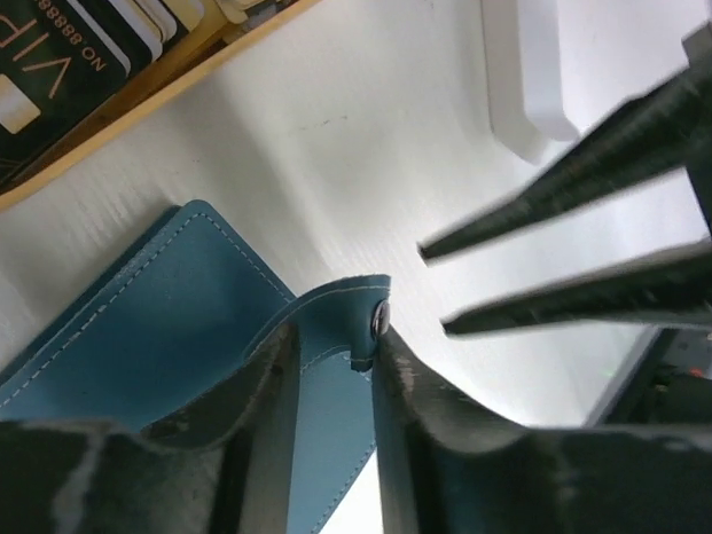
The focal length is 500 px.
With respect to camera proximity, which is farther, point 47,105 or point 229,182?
point 229,182

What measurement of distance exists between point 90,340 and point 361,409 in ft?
0.287

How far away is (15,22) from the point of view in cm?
10.7

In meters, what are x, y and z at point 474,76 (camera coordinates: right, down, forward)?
(0.053, -0.087, 0.227)

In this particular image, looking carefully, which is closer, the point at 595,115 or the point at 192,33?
the point at 192,33

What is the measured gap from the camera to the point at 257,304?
0.153 metres

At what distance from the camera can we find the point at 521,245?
0.255 m

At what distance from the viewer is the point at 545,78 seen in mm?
226

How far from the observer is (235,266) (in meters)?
0.148

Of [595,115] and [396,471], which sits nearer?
[396,471]

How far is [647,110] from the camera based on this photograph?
90mm

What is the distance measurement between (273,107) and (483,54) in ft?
0.374

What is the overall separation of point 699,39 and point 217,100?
135 mm

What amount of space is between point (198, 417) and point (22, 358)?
0.263 feet

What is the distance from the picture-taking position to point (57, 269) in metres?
0.133

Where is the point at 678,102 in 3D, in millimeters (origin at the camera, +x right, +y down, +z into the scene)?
(56, -29, 87)

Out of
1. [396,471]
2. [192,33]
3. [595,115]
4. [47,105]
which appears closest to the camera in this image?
[396,471]

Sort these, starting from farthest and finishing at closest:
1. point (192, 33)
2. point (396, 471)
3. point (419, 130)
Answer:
point (419, 130)
point (192, 33)
point (396, 471)

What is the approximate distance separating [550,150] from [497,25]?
0.061 metres

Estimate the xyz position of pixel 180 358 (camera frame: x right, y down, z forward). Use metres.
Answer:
(-0.051, 0.026, 0.141)

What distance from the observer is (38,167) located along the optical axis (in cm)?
11.5

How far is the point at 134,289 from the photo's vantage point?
0.433 feet

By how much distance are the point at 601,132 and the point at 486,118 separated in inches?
5.63
